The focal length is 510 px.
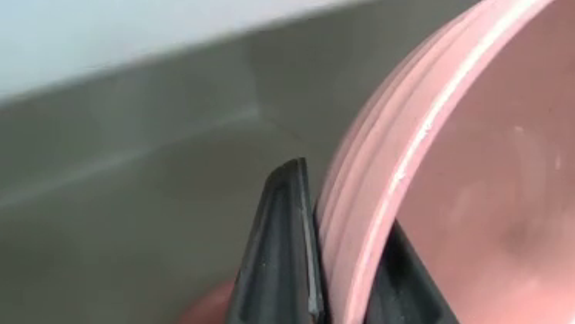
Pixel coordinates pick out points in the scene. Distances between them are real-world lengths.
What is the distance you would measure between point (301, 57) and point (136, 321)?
0.335 meters

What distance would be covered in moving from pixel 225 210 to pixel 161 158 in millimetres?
137

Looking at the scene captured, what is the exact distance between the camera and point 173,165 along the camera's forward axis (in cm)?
60.1

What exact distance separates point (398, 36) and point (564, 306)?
0.320 m

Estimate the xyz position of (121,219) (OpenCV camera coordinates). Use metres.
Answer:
(-0.171, 0.060, 0.513)

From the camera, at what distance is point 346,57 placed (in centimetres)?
50.8

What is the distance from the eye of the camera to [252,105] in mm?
701

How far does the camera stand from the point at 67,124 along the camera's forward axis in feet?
1.925

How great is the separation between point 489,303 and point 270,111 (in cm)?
53.5

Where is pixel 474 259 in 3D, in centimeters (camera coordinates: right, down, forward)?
(5.9, 3.1, 15.6)

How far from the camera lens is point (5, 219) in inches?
20.16

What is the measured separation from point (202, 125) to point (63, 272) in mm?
288

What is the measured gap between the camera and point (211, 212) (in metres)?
0.523

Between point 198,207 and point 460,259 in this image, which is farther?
point 198,207

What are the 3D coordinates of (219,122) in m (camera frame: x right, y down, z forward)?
(-0.091, -0.052, 0.688)

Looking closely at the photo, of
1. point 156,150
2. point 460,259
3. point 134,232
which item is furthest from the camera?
point 156,150

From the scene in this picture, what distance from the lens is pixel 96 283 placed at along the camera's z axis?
1.423ft

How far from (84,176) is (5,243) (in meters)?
0.126

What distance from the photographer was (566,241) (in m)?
0.163

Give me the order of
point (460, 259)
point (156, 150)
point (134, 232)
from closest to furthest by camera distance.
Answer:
1. point (460, 259)
2. point (134, 232)
3. point (156, 150)

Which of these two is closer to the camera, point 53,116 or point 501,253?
point 501,253

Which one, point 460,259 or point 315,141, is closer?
point 460,259

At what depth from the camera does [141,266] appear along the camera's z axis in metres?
0.454
